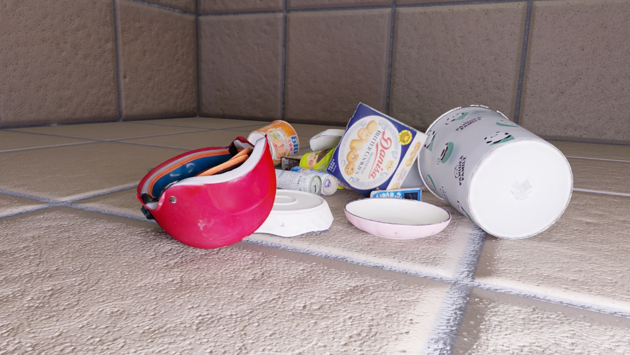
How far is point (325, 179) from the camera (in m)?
1.101
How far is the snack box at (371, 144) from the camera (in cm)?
101.9
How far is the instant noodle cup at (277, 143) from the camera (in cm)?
145.9
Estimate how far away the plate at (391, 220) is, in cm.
83.1
